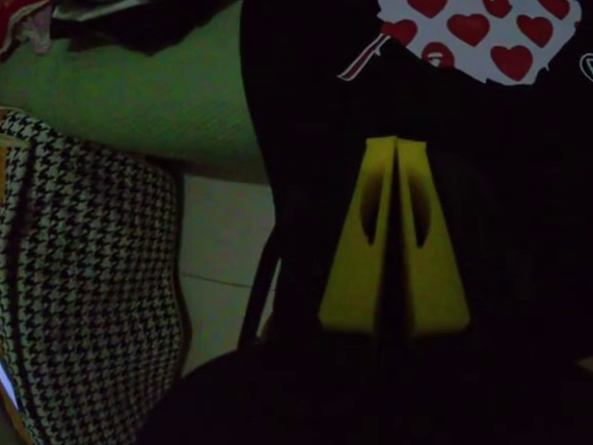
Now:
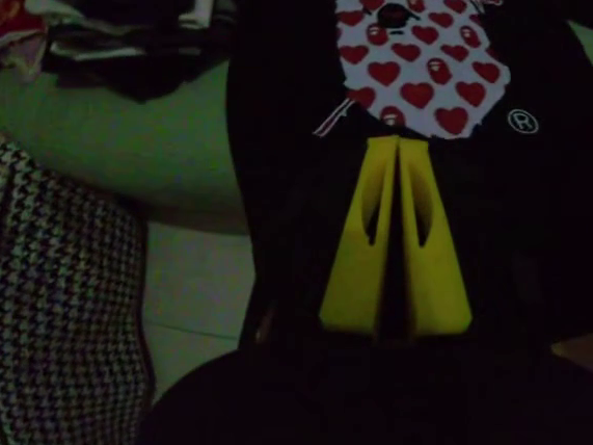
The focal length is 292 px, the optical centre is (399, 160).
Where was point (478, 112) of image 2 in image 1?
[544, 54]
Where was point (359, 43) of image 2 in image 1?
out of view
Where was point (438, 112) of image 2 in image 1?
[495, 51]
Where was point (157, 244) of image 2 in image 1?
[192, 196]
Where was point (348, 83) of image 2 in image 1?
[383, 15]
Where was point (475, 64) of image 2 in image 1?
out of view
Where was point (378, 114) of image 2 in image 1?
[420, 53]
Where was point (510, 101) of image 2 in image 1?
[581, 44]
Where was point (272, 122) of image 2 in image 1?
[292, 65]
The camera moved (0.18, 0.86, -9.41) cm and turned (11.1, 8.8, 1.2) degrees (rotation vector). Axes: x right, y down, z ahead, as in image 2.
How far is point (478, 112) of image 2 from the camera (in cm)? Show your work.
Match in image 1: (544, 54)
Lens distortion: too large to triangulate
Depth by eye: about 55.8 cm
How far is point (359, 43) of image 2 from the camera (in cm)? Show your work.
Match in image 1: out of view, so can't triangulate
Depth by eye: about 59.8 cm
